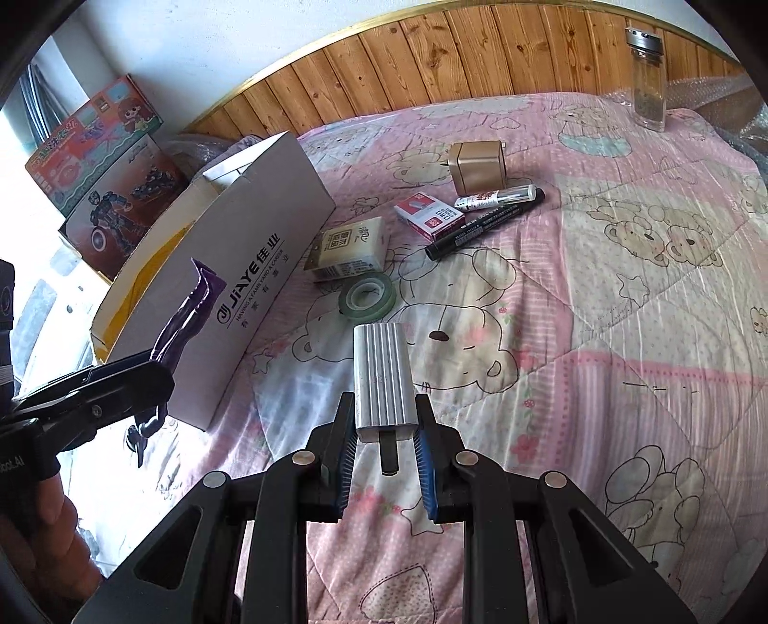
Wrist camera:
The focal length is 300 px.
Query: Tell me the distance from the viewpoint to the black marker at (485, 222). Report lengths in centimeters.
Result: 23.5 cm
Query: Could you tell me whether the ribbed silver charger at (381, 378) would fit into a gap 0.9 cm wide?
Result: no
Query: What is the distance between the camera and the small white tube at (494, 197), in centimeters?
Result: 23.6 cm
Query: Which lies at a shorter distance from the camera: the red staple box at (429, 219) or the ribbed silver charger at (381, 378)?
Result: the ribbed silver charger
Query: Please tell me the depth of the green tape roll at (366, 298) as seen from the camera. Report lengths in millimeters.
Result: 251 mm
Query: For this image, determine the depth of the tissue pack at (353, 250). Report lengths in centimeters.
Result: 25.5 cm
